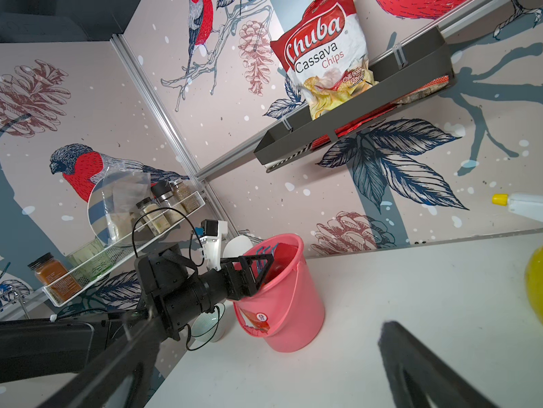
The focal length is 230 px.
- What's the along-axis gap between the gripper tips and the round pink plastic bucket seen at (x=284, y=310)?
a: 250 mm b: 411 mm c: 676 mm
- a
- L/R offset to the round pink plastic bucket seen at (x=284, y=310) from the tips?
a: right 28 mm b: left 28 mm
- a
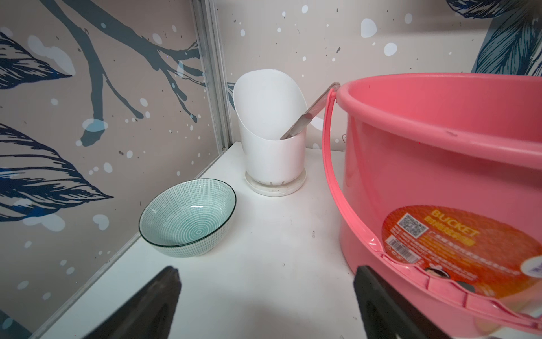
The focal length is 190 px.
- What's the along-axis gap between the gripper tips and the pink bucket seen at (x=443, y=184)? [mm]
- 26 mm
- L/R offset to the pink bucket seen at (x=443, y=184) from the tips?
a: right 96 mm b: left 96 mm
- a
